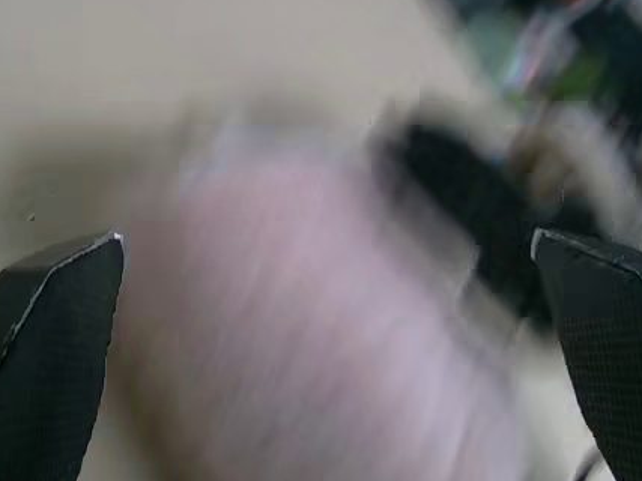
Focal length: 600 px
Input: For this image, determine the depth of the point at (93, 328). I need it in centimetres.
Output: It's 8.6 cm away.
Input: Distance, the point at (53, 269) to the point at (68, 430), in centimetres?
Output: I'd say 2.1 cm.
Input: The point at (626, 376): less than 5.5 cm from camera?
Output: no
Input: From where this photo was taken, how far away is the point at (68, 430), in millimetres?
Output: Around 75 mm.
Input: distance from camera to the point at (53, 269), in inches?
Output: Approximately 2.8 in.
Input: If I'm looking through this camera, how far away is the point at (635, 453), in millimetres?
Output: The camera is 79 mm from the point at (635, 453).
